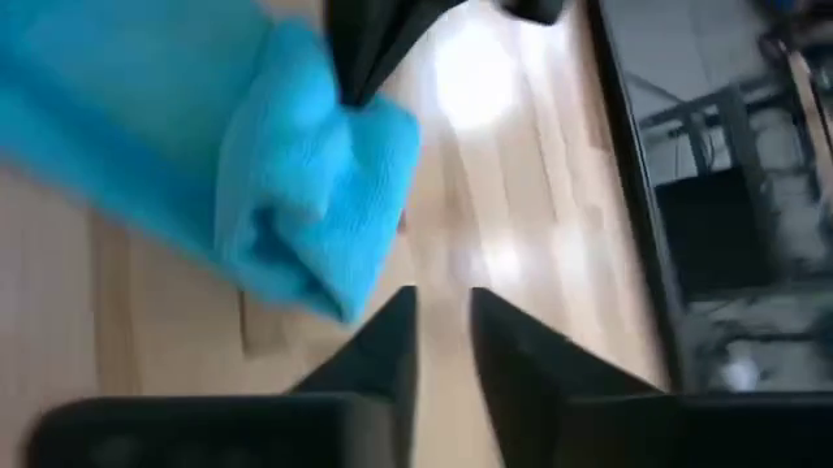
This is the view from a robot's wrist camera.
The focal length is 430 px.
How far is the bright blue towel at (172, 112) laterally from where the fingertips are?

9.9 cm left

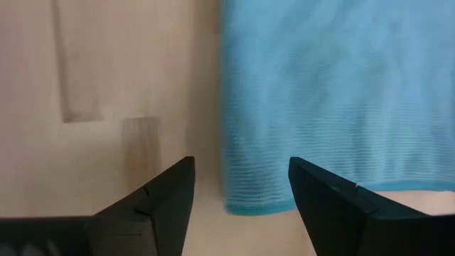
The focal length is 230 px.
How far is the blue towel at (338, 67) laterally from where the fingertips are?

5.9 cm right

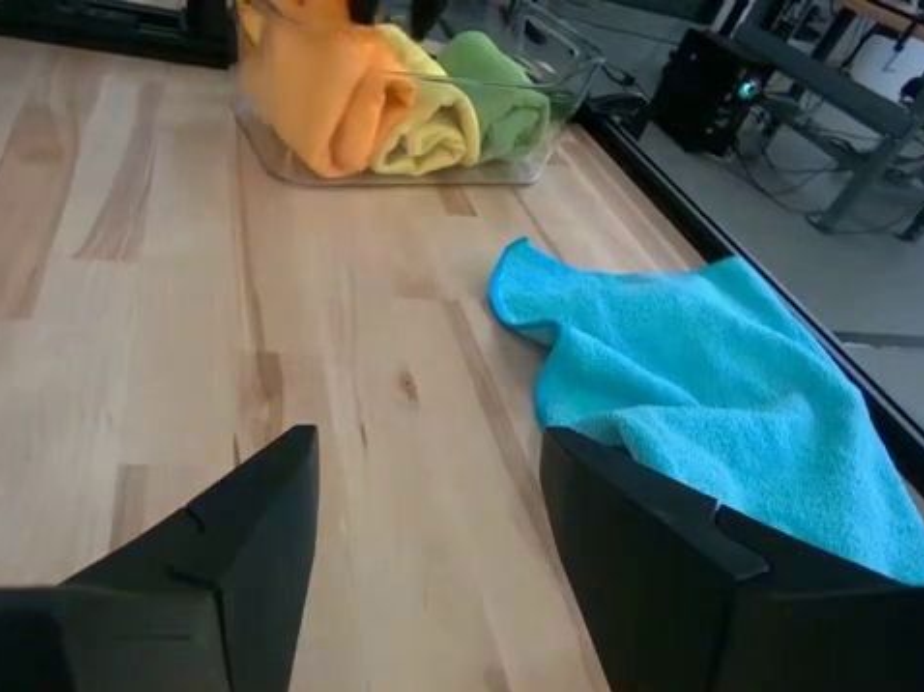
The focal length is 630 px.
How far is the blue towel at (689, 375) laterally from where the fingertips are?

16.0 cm right

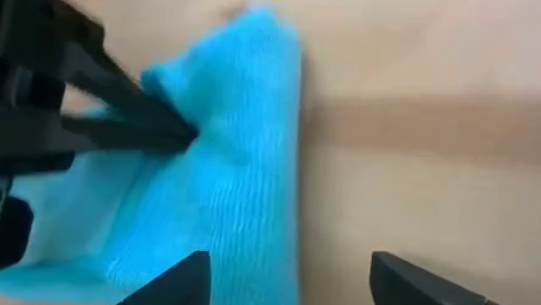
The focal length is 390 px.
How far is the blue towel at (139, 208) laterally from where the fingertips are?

6.6 cm left

